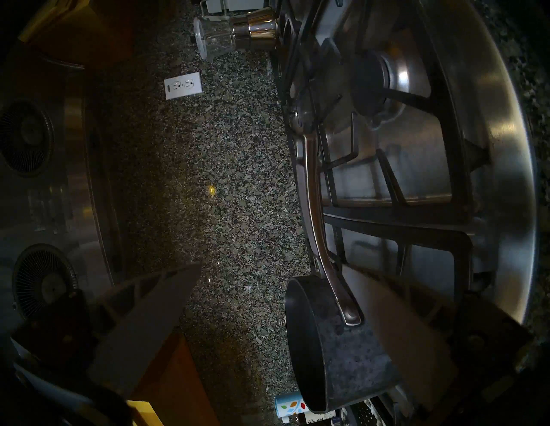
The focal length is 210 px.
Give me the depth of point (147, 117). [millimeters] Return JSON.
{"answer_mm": 585}
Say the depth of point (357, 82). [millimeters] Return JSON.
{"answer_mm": 207}
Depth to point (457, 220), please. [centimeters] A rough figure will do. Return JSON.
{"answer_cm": 12}
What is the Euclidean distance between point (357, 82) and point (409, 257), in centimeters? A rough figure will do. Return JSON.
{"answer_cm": 19}
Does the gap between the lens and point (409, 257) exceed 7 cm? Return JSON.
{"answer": true}
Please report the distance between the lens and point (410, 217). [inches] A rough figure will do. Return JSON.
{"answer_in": 6}
